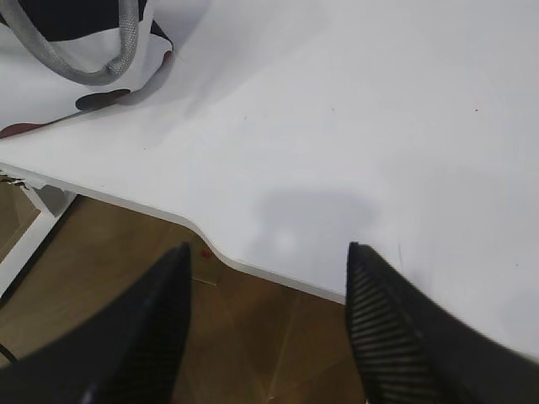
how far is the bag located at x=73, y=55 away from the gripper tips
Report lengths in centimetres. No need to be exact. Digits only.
33
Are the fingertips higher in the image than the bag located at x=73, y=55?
no
